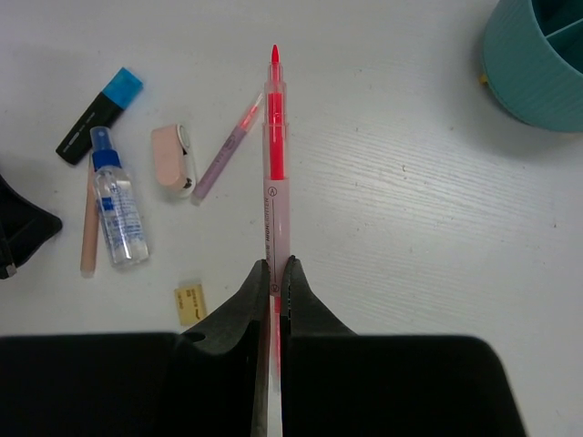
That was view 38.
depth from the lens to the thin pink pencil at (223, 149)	332 mm
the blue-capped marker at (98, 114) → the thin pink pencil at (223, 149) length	125 mm
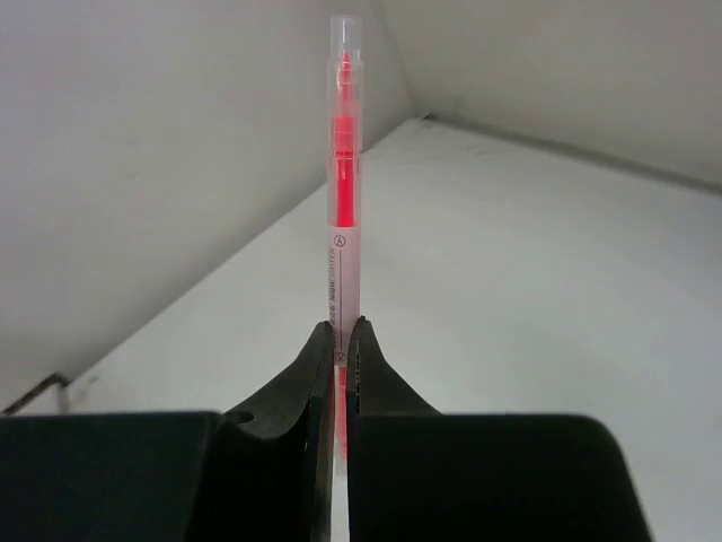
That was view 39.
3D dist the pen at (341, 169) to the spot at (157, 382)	543 mm
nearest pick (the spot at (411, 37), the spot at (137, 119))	the spot at (137, 119)
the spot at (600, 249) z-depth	440 mm
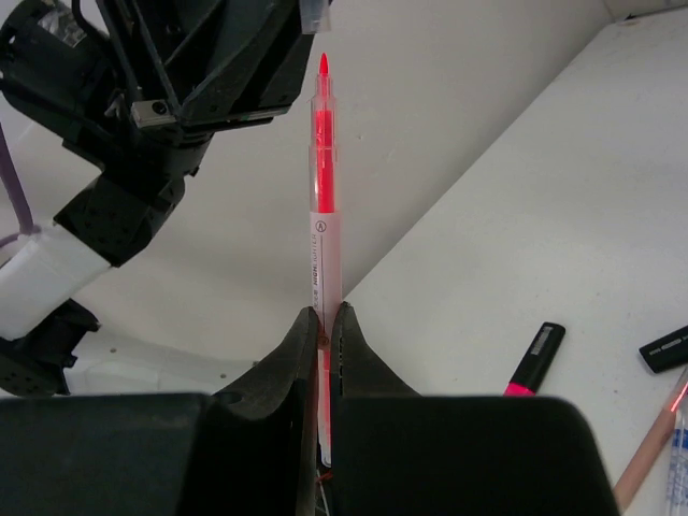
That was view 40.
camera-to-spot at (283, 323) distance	807 mm
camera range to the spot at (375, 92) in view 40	700 mm
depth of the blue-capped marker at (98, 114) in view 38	337 mm
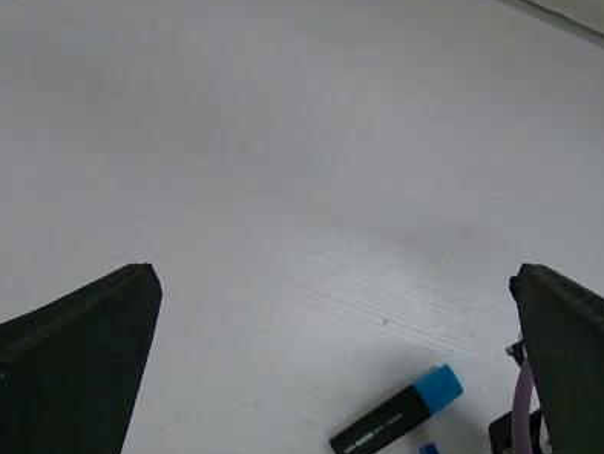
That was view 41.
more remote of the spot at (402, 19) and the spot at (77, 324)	the spot at (402, 19)
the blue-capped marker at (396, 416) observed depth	428 mm
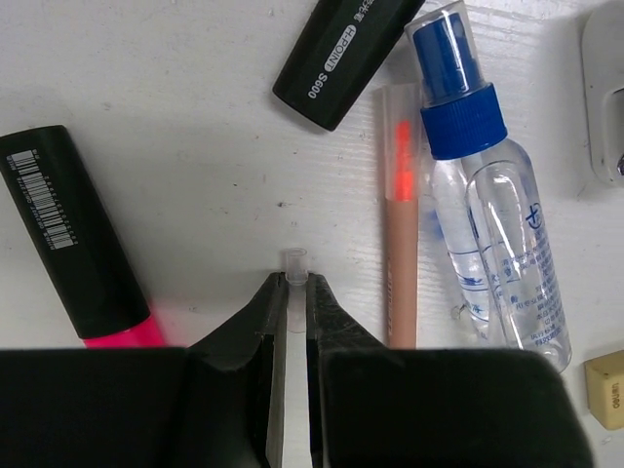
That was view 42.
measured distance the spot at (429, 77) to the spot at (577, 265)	105 mm
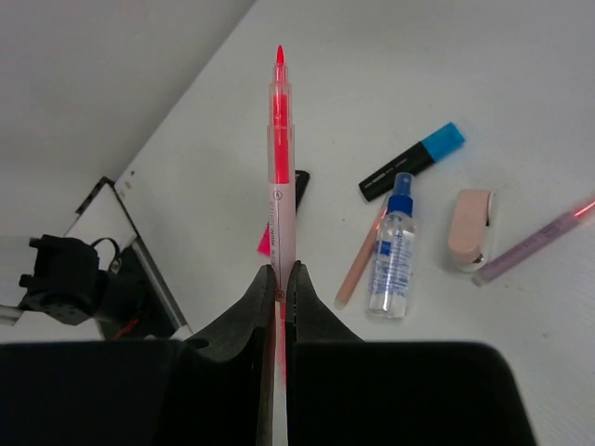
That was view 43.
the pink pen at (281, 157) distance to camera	130 mm
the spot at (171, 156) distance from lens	614 mm
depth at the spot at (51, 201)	678 mm
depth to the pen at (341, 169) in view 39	127 mm
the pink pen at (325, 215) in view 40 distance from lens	131 mm
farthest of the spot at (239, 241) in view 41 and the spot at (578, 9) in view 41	the spot at (578, 9) in view 41
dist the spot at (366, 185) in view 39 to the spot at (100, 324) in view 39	456 mm
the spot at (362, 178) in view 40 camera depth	745 mm
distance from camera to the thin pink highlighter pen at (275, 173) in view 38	132 mm
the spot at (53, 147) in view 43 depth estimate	633 mm
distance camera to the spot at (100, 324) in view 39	666 mm
